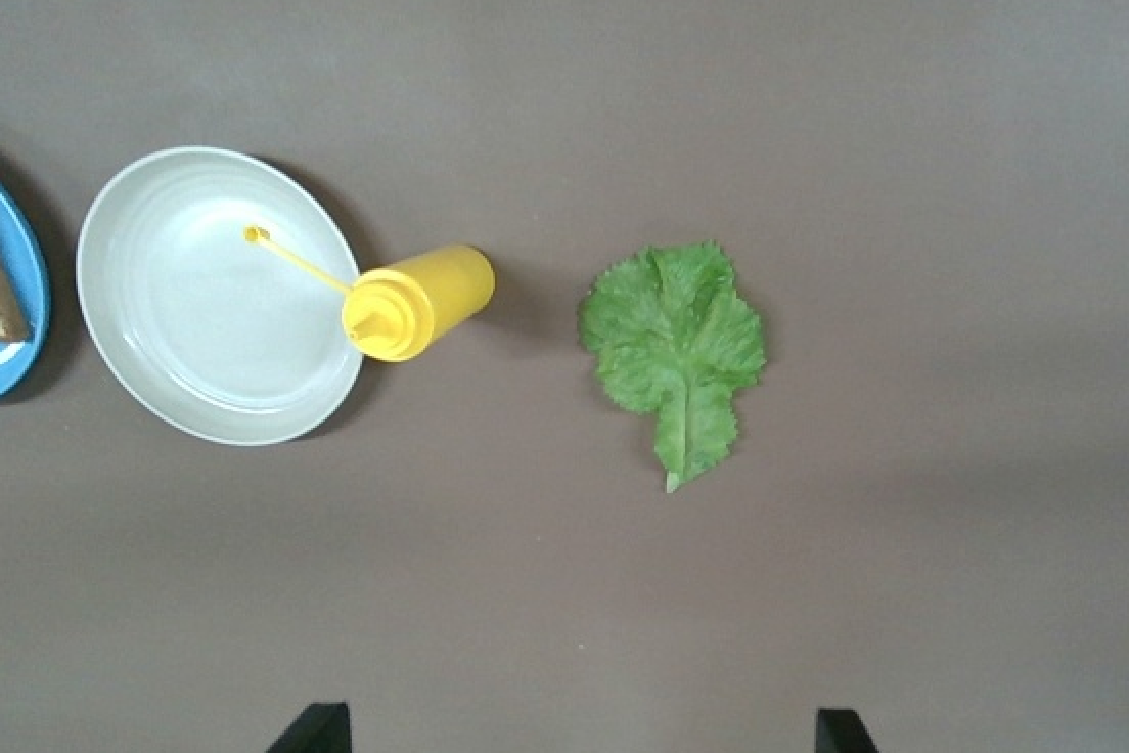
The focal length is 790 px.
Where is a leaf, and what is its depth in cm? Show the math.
Location: (667, 324)
Opposite edges: (628, 259), (734, 439)
Size in pixels = sqrt((734 - 628)^2 + (439 - 259)^2) = 209 px
Physical size ≈ 14.1 cm
Distance = focal length * physical size / size in pixels = 790 * 14.1 / 209 = 53.3 cm
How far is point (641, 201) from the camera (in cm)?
51.1
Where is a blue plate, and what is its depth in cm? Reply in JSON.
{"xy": [13, 359], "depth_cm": 55.5}
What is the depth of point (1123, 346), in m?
0.52
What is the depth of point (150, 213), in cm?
52.4
